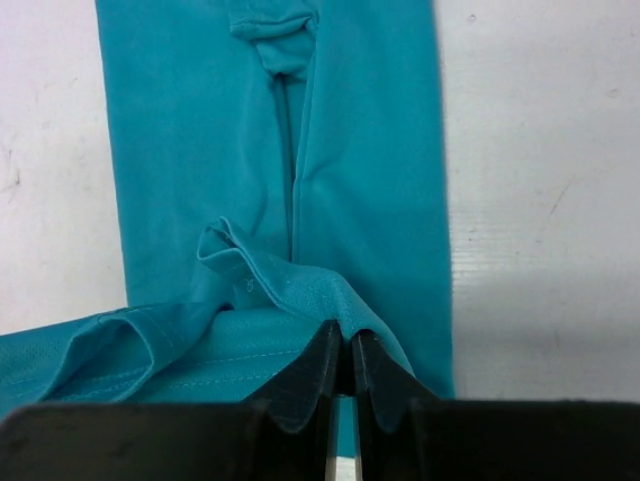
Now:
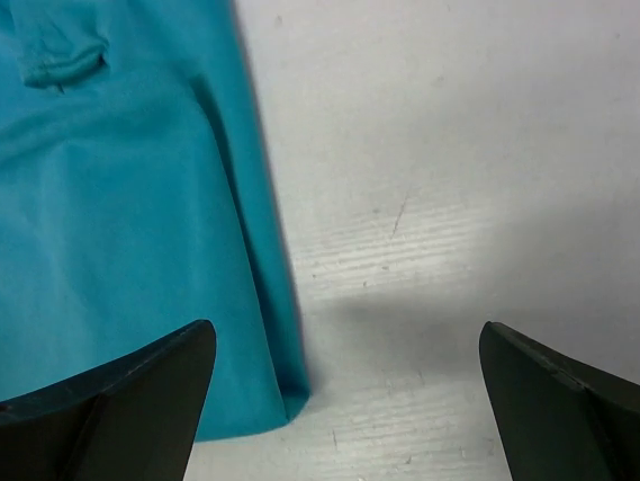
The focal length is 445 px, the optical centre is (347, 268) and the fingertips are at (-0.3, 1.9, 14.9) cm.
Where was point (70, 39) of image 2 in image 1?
[281, 3]
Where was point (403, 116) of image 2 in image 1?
[575, 116]
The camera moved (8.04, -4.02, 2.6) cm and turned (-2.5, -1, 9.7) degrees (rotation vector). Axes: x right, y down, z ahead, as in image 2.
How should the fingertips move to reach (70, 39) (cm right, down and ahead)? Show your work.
Match in image 1: (281, 3)
Lens distortion: small
Without the rotation = (281, 3) rotated by (2.5, 1, -9.7) degrees = (241, -8)
Disparity in x = 241 − 70 = 171 px
Pixels from centre = 241 − 347 = -106 px
Depth = (focal length × move right − pixels from centre × move ahead) ÷ disparity = (445 × 8.04 − (-106) × 2.6) ÷ 171 = (3577.8 − (-275.6)) ÷ 171 = 3853.4 ÷ 171 = 22.5 cm
Right of the camera ≈ -14.2 cm
Down from the camera ≈ -11.7 cm
From the fingertips = (right, down, depth) − fingertips = (-14.2, -11.7, 22.5) − (-0.3, 1.9, 14.9) = (-13.9, -13.6, 7.6) cm
Would the fingertips close on that exact spot? no
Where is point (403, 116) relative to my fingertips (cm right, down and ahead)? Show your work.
Match in image 1: (575, 116)
Lens distortion: small
Without the rotation = (575, 116) rotated by (2.5, 1, -9.7) degrees = (558, 54)
Disparity in x = 558 − 403 = 155 px
Pixels from centre = 558 − 347 = 211 px
Depth = (focal length × move right − pixels from centre × move ahead) ÷ disparity = (445 × 8.04 − 211 × 2.6) ÷ 155 = (3577.8 − 548.6) ÷ 155 = 3029.2 ÷ 155 = 19.5 cm
Right of the camera = (x − centre x) × depth ÷ focal length = (403 − 347) × 19.5 ÷ 445 = 2.5 cm
Down from the camera = (y − centre y) × depth ÷ focal length = (116 − 268) × 19.5 ÷ 445 = -6.7 cm
From the fingertips = (right, down, depth) − fingertips = (2.5, -6.7, 19.5) − (-0.3, 1.9, 14.9) = (2.8, -8.6, 4.6) cm
Would the fingertips close on that exact spot? no
